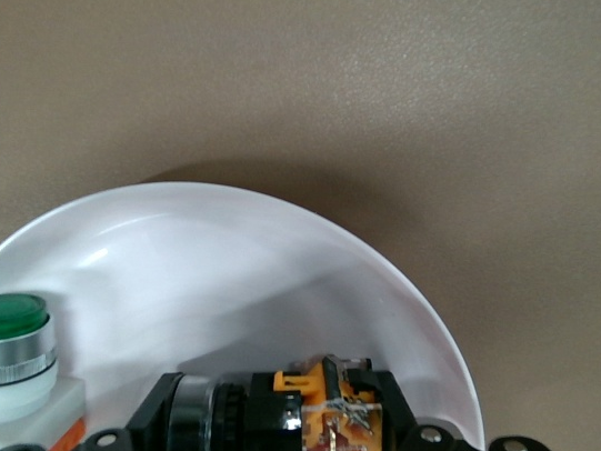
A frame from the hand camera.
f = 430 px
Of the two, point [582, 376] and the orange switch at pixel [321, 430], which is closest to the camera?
the orange switch at pixel [321, 430]
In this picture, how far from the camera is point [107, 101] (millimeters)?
around 143 mm
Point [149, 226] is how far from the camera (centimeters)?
around 14.3 cm
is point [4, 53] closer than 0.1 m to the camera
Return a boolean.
false
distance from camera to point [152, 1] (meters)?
around 0.136 m
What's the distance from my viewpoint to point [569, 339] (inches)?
around 5.8 in
